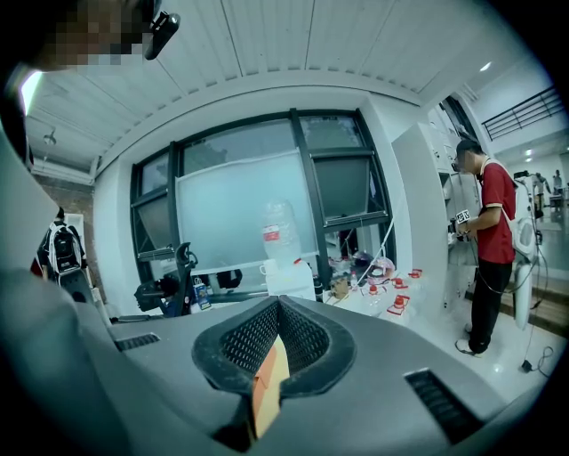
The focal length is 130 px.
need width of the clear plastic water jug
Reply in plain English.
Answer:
The span of the clear plastic water jug from edge to edge is 226 millimetres.
